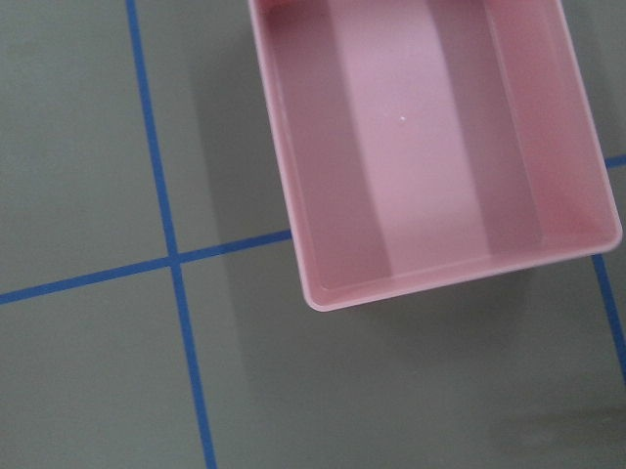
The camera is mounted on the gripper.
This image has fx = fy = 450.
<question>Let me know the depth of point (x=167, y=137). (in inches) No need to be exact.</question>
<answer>18 in.</answer>
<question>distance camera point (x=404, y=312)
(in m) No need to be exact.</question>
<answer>0.44 m, roughly.</answer>
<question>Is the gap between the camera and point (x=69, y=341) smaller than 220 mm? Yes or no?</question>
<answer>no</answer>
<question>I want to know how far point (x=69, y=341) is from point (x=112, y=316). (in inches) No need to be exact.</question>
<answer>Straight line: 2 in.</answer>
